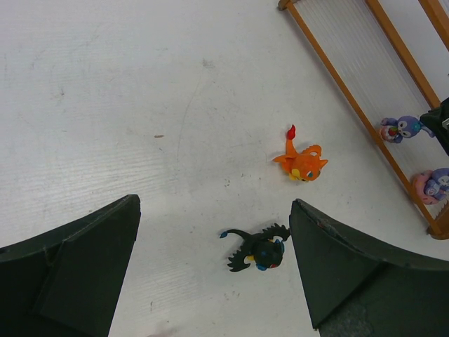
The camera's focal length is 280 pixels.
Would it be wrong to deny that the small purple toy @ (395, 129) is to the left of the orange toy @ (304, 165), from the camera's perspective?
no

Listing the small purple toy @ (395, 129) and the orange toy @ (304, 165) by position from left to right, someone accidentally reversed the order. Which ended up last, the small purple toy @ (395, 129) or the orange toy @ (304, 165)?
the orange toy

